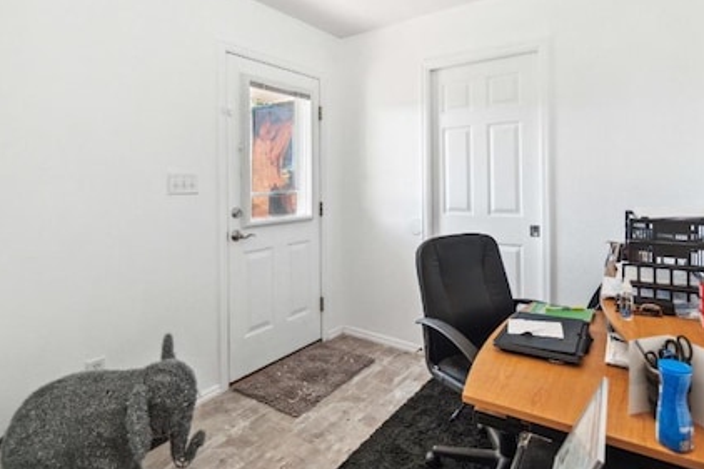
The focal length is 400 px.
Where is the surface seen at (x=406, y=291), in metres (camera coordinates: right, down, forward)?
(0.45, 0.41, 3.15)

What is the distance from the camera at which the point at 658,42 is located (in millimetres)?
1953

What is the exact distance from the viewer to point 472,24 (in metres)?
2.57

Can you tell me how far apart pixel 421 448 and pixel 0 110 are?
2.41 m

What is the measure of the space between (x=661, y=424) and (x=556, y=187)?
180 centimetres

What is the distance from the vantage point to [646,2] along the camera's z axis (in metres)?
1.95

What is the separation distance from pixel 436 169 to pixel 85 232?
216 centimetres

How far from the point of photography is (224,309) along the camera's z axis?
2.71m

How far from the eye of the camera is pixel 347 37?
3.22m

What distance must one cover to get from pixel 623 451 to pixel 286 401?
1.93m

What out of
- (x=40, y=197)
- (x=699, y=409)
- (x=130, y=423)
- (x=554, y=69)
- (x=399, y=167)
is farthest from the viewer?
(x=399, y=167)

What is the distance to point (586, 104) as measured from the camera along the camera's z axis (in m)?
2.22

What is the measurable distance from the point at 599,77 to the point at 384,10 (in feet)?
5.01

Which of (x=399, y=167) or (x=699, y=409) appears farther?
(x=399, y=167)

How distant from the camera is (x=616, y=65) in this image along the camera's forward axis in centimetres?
209

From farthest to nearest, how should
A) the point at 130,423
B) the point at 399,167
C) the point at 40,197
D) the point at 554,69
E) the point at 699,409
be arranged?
the point at 399,167, the point at 554,69, the point at 40,197, the point at 130,423, the point at 699,409

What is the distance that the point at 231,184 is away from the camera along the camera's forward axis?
265 cm

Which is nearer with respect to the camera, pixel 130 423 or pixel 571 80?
pixel 130 423

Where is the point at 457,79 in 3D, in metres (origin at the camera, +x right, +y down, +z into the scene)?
(0.78, -1.14, 2.72)

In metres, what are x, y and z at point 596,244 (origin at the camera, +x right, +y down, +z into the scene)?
(1.48, 0.05, 2.29)

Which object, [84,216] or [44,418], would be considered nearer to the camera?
[44,418]

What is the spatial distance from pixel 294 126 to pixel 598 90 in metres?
2.09

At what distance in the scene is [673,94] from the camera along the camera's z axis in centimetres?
195
